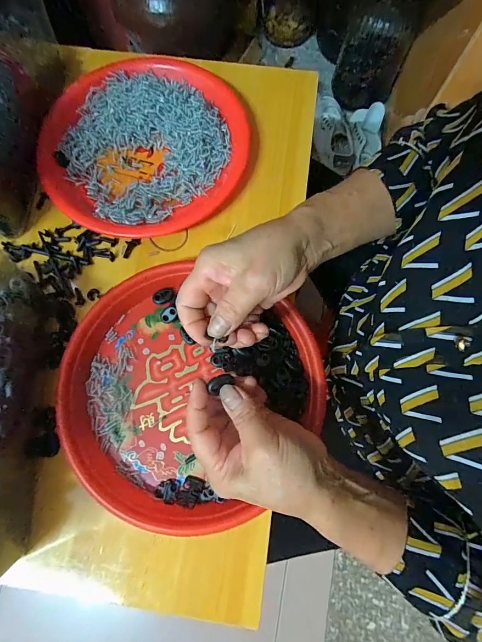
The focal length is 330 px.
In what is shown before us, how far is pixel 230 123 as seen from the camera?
379 mm

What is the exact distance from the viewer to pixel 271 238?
0.759 feet

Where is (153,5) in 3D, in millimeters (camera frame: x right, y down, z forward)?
(-192, -698, 739)

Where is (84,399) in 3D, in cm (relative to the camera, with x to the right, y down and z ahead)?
(-15.0, 7.5, 32.1)

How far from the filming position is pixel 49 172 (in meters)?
0.36

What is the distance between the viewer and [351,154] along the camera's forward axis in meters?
0.84

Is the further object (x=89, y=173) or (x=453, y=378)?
(x=89, y=173)

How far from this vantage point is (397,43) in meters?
0.82

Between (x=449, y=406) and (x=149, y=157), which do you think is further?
(x=149, y=157)

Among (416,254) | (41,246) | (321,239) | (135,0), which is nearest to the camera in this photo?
(416,254)

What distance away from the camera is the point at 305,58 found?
1.03 m

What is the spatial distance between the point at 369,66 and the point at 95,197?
86.7 centimetres

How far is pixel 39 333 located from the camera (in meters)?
0.33

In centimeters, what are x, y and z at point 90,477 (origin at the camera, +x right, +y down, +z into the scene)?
(-13.0, 13.5, 28.9)

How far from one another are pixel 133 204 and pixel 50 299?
0.434 ft

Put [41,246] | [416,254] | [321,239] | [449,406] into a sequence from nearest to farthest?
1. [449,406]
2. [416,254]
3. [321,239]
4. [41,246]

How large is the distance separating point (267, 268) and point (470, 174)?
0.13m

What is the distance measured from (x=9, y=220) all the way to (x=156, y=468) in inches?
11.98

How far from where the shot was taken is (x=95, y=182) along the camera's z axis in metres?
0.38

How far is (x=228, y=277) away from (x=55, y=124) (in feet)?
0.99

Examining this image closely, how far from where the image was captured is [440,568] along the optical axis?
23.2 centimetres

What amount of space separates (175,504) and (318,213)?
277mm
